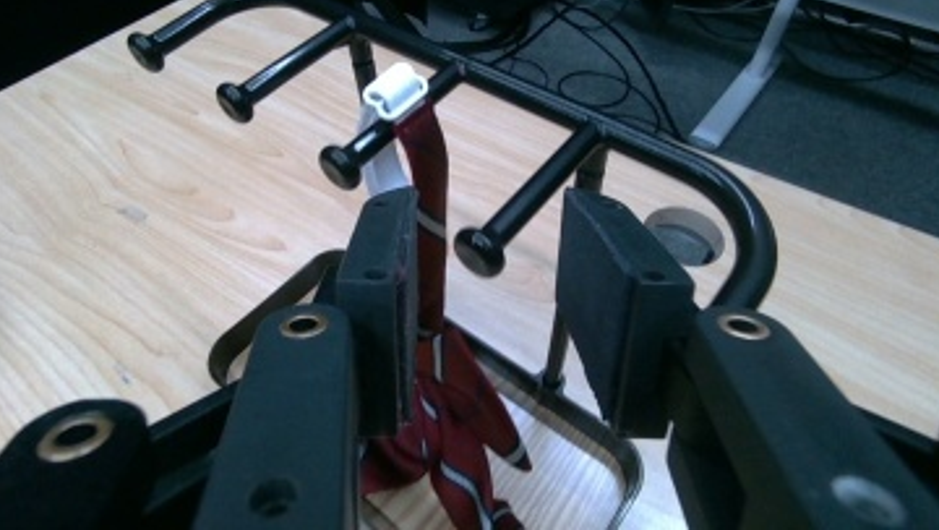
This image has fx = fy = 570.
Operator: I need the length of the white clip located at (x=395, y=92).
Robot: around 1.5 cm
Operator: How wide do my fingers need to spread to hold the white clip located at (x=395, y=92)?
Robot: around 1.1 cm
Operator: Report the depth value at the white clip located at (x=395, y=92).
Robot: around 14.4 cm
